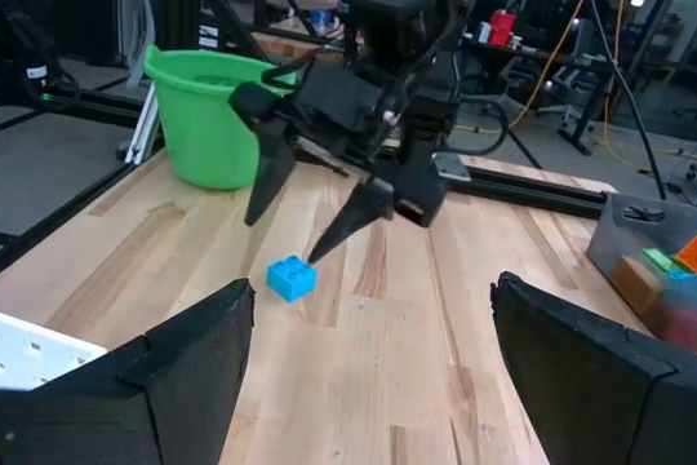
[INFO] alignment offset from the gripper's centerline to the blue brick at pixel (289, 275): left: 6 cm, then down: 11 cm
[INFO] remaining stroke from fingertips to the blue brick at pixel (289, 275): 23 cm
